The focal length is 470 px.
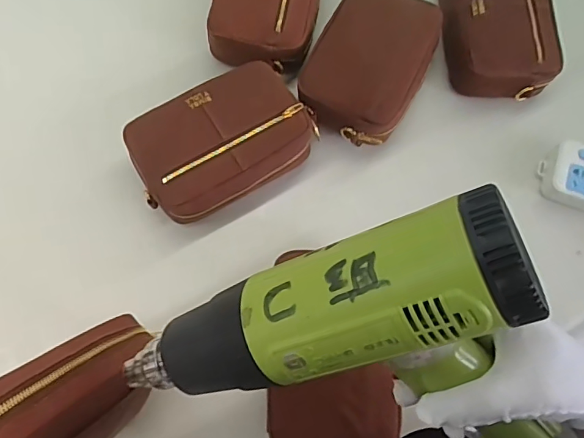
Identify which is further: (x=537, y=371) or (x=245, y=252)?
(x=245, y=252)

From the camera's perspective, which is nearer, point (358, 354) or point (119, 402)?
point (358, 354)

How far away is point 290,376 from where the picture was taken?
0.263 meters

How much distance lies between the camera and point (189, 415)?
0.502 m

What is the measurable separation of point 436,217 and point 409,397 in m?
0.131

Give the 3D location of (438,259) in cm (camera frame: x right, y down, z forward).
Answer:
(6.8, 1.9, 21.8)

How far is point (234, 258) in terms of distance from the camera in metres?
0.546

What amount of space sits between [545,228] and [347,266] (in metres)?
0.408

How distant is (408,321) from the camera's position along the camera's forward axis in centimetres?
22.6

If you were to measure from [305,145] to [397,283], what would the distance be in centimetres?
32.5

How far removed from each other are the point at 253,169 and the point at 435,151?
24.4cm

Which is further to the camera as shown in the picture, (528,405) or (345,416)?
(345,416)

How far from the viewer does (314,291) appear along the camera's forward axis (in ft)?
0.814

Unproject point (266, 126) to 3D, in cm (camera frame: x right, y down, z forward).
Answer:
(-2.7, -10.0, 50.5)

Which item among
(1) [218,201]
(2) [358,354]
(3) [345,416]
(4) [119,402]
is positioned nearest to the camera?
(2) [358,354]

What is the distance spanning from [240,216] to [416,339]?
343mm

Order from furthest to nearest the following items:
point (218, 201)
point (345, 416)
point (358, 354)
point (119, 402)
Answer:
point (218, 201)
point (345, 416)
point (119, 402)
point (358, 354)

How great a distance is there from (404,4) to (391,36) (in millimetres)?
45

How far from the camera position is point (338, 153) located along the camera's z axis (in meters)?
0.572

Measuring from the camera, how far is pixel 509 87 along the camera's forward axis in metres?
0.551

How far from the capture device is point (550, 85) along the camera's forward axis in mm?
571

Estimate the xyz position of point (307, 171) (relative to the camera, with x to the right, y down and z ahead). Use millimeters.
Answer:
(18, -56, 557)

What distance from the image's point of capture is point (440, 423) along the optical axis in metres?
0.270
